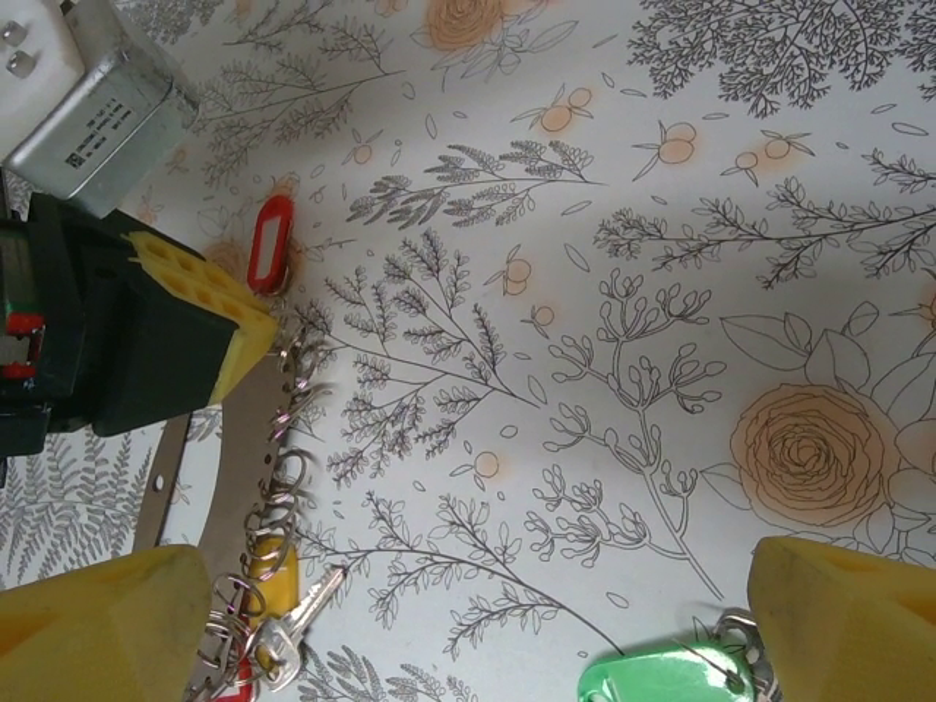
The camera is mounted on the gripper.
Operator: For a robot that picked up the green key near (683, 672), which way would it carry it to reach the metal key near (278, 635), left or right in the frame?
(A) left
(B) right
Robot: (A)
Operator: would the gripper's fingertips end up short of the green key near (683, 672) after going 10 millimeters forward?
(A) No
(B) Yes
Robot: (B)
